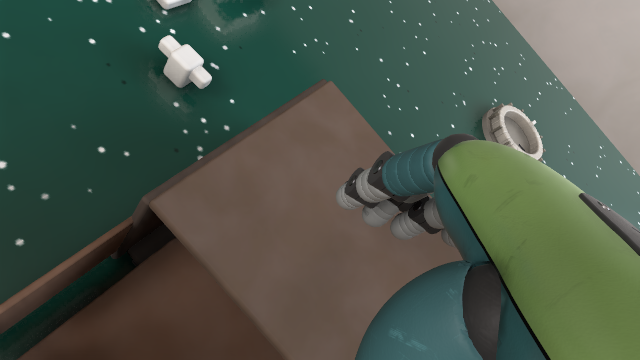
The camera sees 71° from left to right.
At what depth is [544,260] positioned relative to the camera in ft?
0.28

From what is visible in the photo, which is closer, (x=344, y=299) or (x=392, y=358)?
(x=392, y=358)

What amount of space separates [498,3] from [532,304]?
273.7 centimetres

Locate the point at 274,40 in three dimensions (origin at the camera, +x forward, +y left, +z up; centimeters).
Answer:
(61.1, 6.2, 19.0)

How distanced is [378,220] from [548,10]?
8.454 feet

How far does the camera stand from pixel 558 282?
0.08 m

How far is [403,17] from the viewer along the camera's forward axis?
818 mm

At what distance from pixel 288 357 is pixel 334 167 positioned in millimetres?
161

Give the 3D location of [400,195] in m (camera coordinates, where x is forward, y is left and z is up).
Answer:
(0.177, -0.032, -0.006)

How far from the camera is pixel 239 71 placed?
55.4 centimetres

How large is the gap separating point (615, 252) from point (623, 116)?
2.82 metres

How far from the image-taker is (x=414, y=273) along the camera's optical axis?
38.3 cm

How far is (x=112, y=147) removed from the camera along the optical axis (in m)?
0.43

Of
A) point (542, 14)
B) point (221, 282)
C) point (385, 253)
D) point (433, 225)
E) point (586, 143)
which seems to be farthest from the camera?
point (542, 14)

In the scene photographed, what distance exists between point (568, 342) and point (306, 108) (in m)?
0.34

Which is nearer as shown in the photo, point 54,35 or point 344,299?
point 344,299

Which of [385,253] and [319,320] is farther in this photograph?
[385,253]

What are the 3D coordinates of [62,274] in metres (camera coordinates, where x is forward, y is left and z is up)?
(0.291, 0.167, -0.061)

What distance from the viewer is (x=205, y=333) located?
380 millimetres

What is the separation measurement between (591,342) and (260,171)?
0.29 meters

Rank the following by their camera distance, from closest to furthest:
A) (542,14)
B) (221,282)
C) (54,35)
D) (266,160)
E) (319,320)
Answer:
(221,282)
(319,320)
(266,160)
(54,35)
(542,14)

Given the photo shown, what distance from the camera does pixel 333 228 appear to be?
14.10 inches

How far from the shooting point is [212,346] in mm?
379
